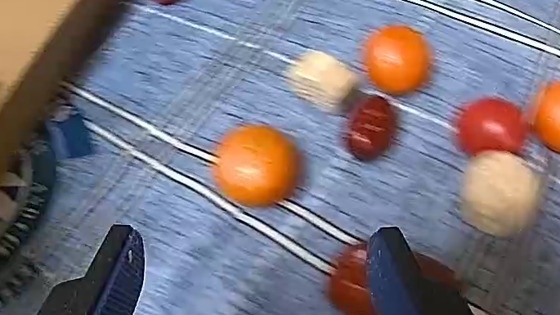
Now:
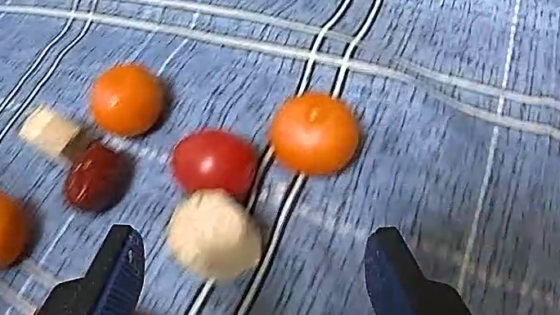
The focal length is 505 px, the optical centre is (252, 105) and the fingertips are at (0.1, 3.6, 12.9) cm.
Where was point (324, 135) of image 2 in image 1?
out of view
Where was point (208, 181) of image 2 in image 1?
[497, 143]
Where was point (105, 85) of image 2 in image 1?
[383, 40]
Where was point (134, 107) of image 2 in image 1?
[411, 66]
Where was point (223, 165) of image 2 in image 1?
[510, 131]
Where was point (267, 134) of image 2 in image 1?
[532, 111]
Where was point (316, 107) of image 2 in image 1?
out of view
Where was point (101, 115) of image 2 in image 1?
[375, 69]
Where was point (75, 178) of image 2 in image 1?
[356, 125]
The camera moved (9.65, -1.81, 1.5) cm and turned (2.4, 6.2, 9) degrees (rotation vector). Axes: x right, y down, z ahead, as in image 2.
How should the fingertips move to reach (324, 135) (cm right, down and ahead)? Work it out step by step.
Same point in image 1: out of view, so can't triangulate
Estimated depth ≈ 18.2 cm
Right of the camera = (x − centre x) × depth ÷ focal length = (324 − 252) × 18.2 ÷ 505 = 2.6 cm
Down from the camera = (y − centre y) × depth ÷ focal length = (135 − 105) × 18.2 ÷ 505 = 1.1 cm
Offset = (right, down, depth) − fingertips = (2.6, 1.1, 18.2) − (0.1, 3.6, 12.9) = (2.5, -2.5, 5.3) cm
If I closed now, would that point be between the fingertips? no
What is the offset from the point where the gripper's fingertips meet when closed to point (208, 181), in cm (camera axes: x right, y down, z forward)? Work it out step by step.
Same point in image 1: (497, 143)
Lens distortion: too large to triangulate
Estimated depth ≈ 18.1 cm
Right of the camera = (x − centre x) × depth ÷ focal length = (208 − 252) × 18.1 ÷ 505 = -1.6 cm
Down from the camera = (y − centre y) × depth ÷ focal length = (181 − 105) × 18.1 ÷ 505 = 2.7 cm
Offset = (right, down, depth) − fingertips = (-1.6, 2.7, 18.1) − (0.1, 3.6, 12.9) = (-1.7, -0.9, 5.2) cm
If I closed now, would that point be between the fingertips? no
